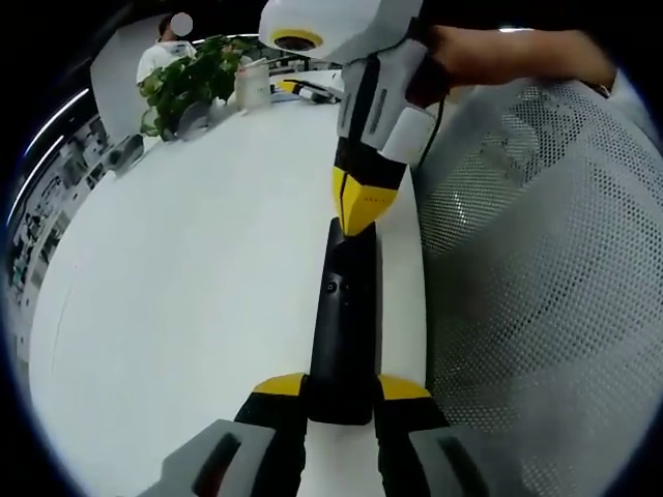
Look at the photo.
Input: The white cup at <250, 85> — depth in centimetres? Round it.
Output: Roughly 36 cm from the viewpoint.
Input: how far the white table at <185, 280> from the white cup at <250, 85>
(in centimetres) Round it.
Output: It comes to 49 cm.
Input: Checking: how far is pixel <204, 291> from the long black remote control at <342, 321> in centimetres? Round it.
Output: About 12 cm.
Input: From the camera's point of view, which is nearer: the long black remote control at <342, 321> or the white table at <185, 280>?
Output: The long black remote control, it seems.
Input: What's the depth of pixel <453, 221> in this frame in centimetres? Round it.
Output: It's 17 cm away.
Input: Kindly provide the distance between pixel <376, 289> and pixel <453, 221>. (in centimetres) Round it.
Output: It comes to 9 cm.
Input: Next, the distance between pixel <365, 189> and pixel <321, 430>. (in centimetres) Round it.
Output: Around 14 cm.
Input: How long would a straight line from pixel <512, 228> to pixel <356, 173> be in centimetres? Round it.
Output: About 11 cm.
